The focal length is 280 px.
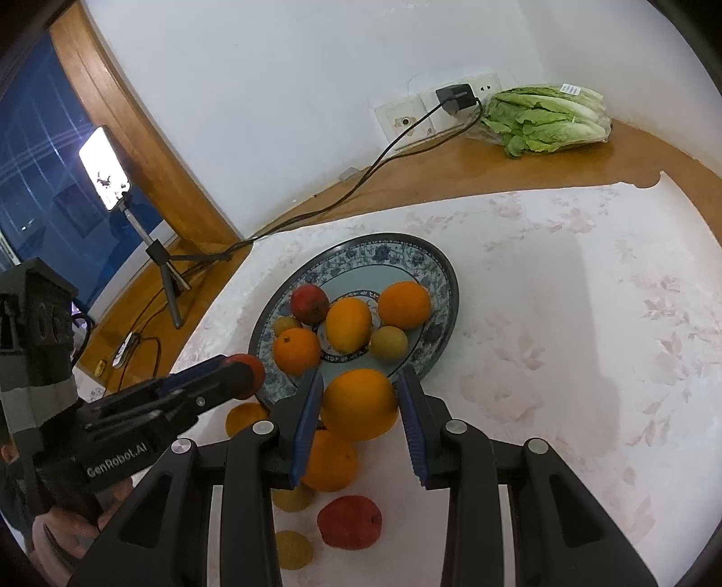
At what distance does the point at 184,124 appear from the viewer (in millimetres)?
327

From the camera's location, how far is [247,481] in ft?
0.18

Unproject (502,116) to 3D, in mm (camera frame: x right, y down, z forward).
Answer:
(199, -264, 291)

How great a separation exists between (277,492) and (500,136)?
44.8 cm

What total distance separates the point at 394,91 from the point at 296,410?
19.66 inches

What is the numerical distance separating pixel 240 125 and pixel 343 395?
0.46 metres

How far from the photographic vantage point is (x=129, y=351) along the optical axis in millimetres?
463

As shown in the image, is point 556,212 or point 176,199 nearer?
point 556,212

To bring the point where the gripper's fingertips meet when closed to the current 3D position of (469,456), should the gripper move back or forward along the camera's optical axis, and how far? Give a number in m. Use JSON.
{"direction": "back", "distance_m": 0.066}

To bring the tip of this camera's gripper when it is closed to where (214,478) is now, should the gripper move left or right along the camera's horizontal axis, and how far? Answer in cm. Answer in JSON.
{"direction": "left", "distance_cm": 4.6}

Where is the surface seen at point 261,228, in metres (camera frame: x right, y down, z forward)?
(-0.189, -0.141, 0.492)

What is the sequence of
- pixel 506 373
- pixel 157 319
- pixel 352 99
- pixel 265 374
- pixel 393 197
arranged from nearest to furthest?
pixel 506 373 < pixel 265 374 < pixel 393 197 < pixel 352 99 < pixel 157 319

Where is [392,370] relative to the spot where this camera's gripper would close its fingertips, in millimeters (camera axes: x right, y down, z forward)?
(18, 5, 39)

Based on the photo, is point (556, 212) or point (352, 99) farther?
point (352, 99)

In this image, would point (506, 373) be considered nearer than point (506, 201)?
Yes

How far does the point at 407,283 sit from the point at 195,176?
0.44 metres

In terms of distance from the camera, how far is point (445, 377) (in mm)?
155

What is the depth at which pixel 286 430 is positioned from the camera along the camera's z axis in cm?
7.7

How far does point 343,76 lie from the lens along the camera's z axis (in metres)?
0.35

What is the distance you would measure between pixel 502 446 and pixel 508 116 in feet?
1.33

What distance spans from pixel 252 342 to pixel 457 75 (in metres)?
0.54

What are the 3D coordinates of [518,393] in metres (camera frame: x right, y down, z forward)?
(0.085, 0.049, 0.128)

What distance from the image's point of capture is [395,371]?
168 millimetres

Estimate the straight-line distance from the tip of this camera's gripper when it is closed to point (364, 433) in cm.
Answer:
2.7

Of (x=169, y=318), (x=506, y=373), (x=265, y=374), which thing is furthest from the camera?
(x=169, y=318)

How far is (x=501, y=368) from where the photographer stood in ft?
0.47

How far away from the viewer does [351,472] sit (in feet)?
0.41
